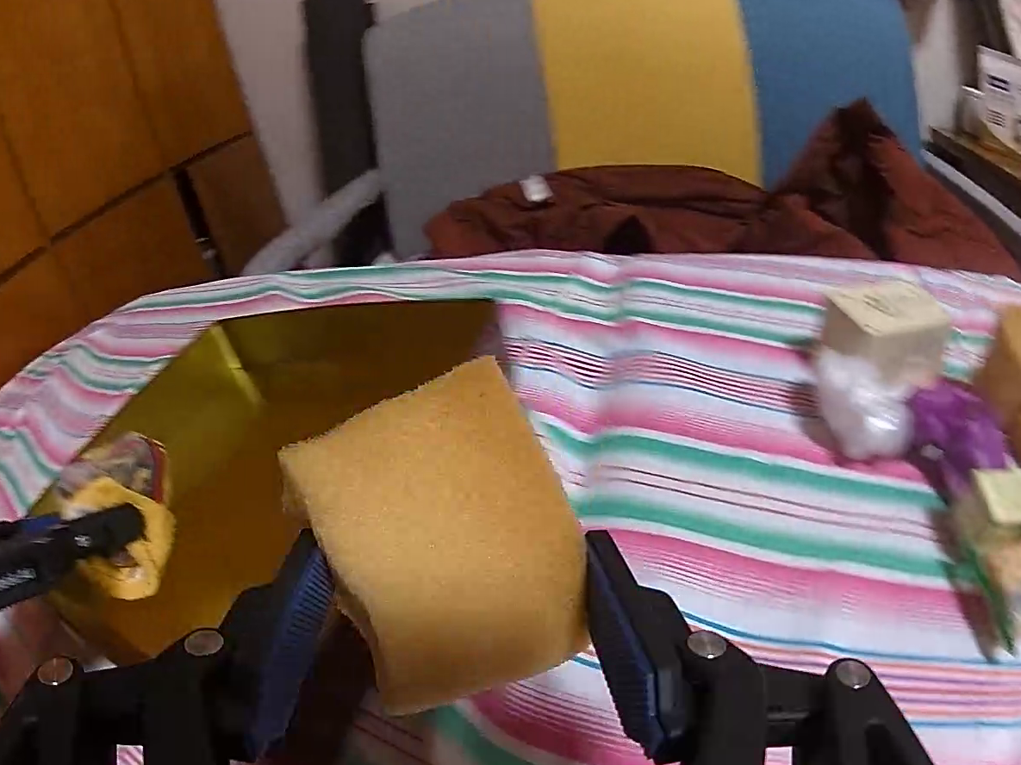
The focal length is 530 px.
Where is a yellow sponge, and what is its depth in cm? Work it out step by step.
Position in the image: (432, 502)
Endpoints: (340, 593), (562, 490)
Apparent span = √((562 - 340)² + (593 - 490)²) = 245 px
Actual span ≈ 5.3 cm
Distance = focal length · actual span / apparent span = 530 · 5.3 / 245 = 11.5 cm
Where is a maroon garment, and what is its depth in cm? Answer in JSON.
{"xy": [854, 195], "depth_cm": 59.7}
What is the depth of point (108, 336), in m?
0.654
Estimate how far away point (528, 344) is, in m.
0.370
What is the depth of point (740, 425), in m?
0.265
